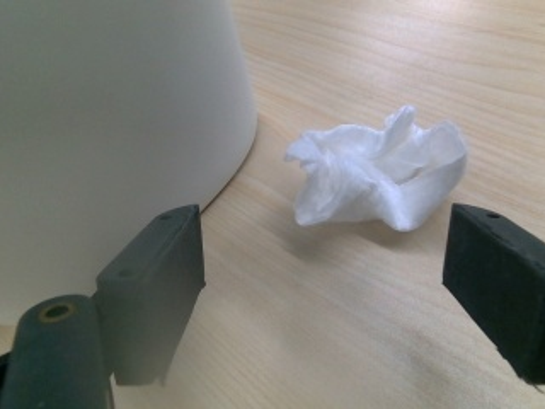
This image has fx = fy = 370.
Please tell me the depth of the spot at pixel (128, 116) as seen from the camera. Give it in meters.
0.138 m
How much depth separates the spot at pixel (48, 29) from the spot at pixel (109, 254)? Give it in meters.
0.055 m
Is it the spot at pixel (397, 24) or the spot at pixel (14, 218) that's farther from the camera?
The spot at pixel (397, 24)
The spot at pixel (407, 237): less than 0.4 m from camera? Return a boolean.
True
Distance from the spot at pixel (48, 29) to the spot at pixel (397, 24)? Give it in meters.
0.231 m
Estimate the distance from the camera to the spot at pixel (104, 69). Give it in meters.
0.124 m
